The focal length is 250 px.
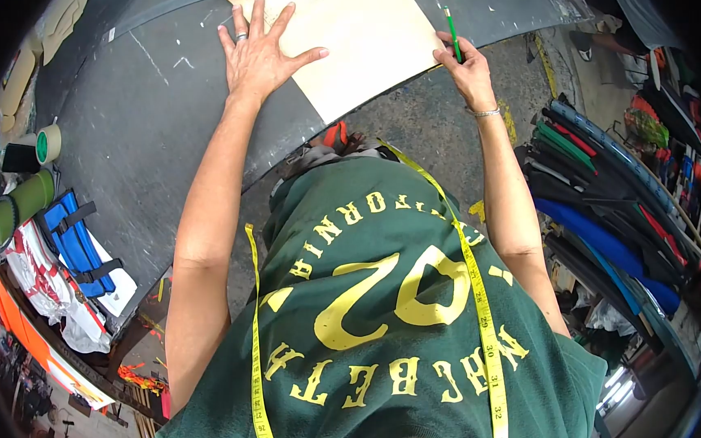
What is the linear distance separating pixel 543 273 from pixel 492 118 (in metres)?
0.239

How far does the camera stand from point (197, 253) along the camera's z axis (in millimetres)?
252

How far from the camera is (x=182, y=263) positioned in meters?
0.240

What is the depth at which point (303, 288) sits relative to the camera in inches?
8.80

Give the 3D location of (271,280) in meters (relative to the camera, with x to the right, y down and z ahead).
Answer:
(-0.094, 0.071, 0.280)

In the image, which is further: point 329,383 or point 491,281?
point 491,281

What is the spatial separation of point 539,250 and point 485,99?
9.60 inches

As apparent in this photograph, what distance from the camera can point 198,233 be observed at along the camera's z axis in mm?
254

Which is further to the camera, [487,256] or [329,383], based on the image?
[487,256]

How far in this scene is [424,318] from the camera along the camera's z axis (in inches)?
7.06

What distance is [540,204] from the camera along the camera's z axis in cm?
171.1

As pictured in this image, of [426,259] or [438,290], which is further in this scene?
[426,259]

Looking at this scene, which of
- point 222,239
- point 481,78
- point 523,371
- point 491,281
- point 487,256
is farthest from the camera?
point 481,78

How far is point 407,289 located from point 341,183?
5.72 inches

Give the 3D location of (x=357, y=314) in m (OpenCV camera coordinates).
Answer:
(0.006, 0.085, 0.213)

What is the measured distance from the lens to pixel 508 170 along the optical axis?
0.314 meters

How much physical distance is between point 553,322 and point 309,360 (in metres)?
0.263

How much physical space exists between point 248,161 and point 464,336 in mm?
388

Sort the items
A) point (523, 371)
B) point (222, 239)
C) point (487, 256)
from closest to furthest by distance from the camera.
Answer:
point (523, 371)
point (487, 256)
point (222, 239)

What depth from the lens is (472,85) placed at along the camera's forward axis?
317 mm

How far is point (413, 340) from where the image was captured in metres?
0.151

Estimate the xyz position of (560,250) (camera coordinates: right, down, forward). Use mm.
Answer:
(2031, 250, 1783)

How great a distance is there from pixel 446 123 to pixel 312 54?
47.58 inches
